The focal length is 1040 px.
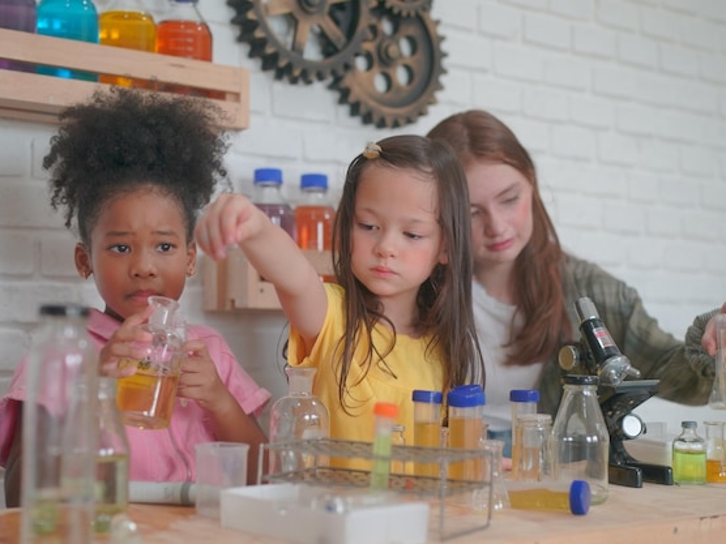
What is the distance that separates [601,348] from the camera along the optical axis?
1623mm

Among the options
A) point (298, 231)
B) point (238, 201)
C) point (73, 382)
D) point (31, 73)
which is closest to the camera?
point (73, 382)

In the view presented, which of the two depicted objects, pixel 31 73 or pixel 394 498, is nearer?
pixel 394 498

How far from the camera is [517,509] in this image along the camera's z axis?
4.53 feet

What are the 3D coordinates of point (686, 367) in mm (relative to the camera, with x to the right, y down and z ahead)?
(650, 192, 2087)

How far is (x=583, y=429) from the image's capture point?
148 centimetres

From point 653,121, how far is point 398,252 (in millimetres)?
1730

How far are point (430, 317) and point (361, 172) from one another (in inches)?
11.7

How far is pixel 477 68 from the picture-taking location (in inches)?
110

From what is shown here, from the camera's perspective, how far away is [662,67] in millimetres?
3204

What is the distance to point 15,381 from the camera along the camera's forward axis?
5.68ft

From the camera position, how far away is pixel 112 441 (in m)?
1.16

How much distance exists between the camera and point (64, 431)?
1026mm

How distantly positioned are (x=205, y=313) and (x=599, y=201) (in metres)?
1.33

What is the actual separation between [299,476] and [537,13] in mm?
2008

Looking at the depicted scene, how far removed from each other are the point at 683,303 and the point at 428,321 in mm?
1587

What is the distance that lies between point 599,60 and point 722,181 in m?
0.63

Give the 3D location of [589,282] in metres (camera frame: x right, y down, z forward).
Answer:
(0.52, 0.02, 2.40)

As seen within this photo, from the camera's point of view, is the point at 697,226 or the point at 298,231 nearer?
the point at 298,231

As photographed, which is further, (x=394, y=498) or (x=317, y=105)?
(x=317, y=105)

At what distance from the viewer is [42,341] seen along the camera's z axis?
1030 millimetres

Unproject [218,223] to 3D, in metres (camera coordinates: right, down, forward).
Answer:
(-0.17, -0.06, 1.26)

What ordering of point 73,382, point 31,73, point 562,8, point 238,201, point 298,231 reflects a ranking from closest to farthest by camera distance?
point 73,382 < point 238,201 < point 31,73 < point 298,231 < point 562,8
